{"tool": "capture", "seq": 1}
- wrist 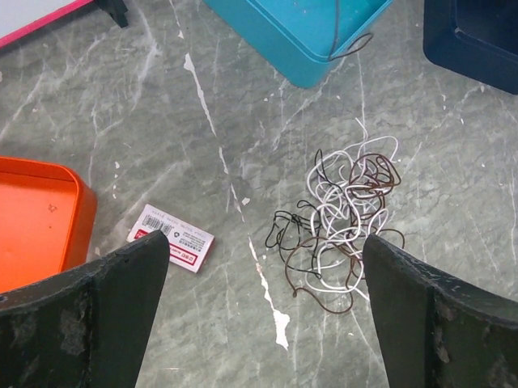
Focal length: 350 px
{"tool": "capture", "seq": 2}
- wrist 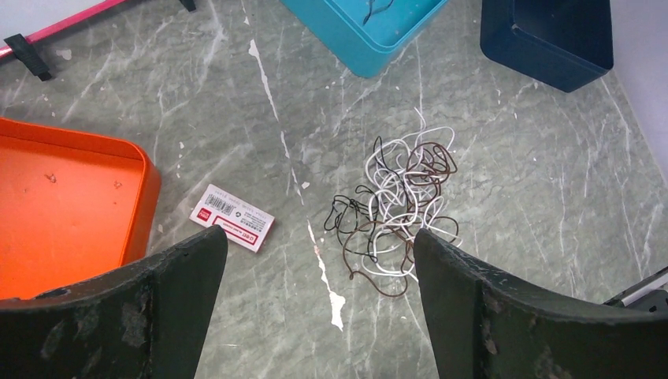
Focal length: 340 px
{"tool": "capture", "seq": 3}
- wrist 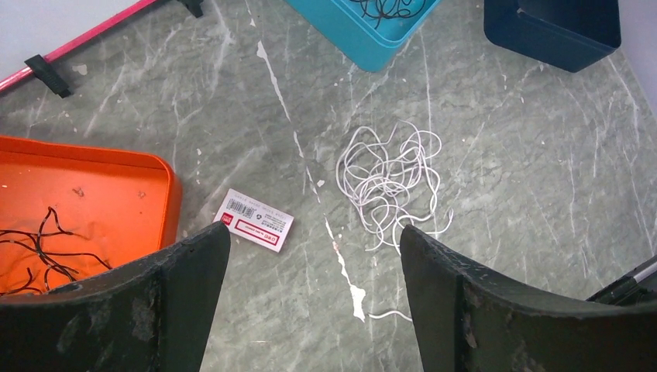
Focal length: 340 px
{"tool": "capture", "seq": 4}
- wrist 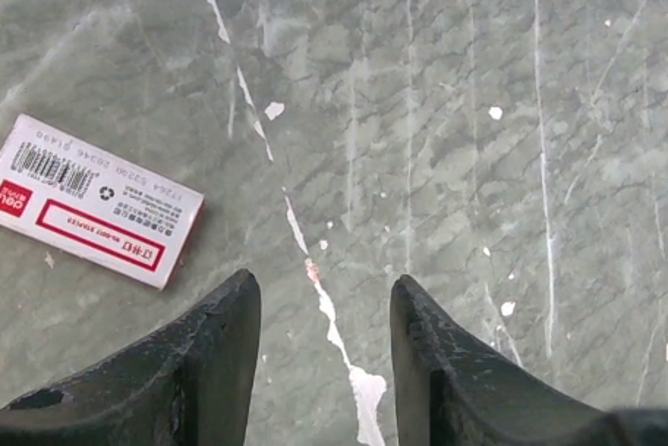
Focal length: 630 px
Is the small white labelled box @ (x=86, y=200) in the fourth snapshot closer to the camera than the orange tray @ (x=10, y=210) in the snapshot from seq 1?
Yes
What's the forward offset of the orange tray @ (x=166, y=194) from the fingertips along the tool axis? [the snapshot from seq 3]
Roughly 82 mm
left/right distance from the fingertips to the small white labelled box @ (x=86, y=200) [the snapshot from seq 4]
86 mm left
